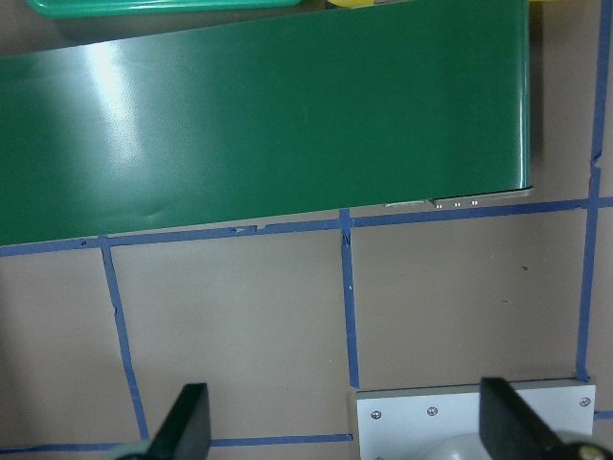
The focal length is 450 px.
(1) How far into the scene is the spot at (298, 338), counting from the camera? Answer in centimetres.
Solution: 47 cm
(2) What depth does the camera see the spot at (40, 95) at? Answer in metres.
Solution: 0.35 m
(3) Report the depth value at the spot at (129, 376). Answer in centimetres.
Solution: 49 cm
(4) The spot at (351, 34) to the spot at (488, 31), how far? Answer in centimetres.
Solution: 10 cm
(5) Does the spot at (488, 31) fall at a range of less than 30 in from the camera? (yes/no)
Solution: Yes
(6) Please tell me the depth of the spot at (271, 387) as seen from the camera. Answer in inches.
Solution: 19 in
